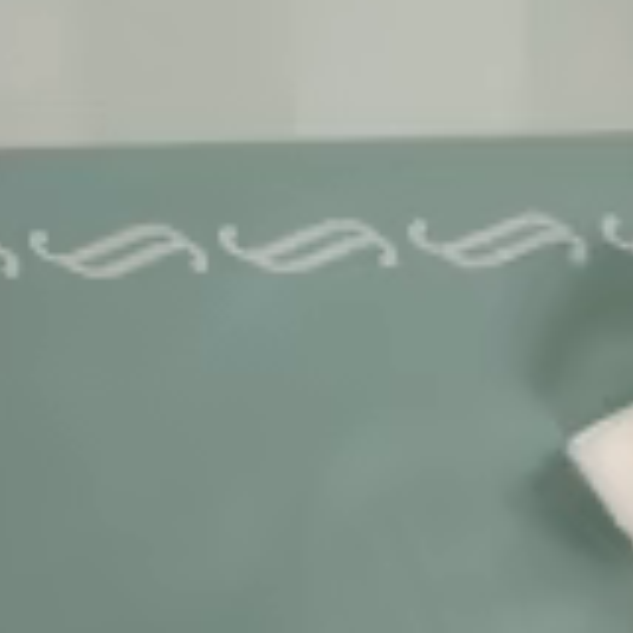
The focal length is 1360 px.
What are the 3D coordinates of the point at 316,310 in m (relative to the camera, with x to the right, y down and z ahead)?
(0.000, -0.001, 0.274)

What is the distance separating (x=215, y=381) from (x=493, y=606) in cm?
7.8

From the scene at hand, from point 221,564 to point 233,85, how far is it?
99 mm

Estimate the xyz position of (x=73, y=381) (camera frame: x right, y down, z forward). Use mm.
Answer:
(-49, 13, 274)

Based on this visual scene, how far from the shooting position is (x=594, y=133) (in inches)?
10.67

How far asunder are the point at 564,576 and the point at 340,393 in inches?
2.52

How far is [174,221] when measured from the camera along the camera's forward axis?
10.55 inches

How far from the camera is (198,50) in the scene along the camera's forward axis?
10.27 inches

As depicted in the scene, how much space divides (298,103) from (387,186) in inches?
0.93

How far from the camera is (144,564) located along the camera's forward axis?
28.3 cm

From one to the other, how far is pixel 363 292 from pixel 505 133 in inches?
1.61

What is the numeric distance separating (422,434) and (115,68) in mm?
96

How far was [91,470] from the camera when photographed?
0.278 metres

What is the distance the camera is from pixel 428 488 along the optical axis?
0.285m

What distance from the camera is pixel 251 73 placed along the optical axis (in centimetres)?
26.3

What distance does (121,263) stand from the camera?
26.9 cm

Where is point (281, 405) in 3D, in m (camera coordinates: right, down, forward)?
(-0.007, 0.018, 0.278)

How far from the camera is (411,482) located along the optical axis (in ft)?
0.932
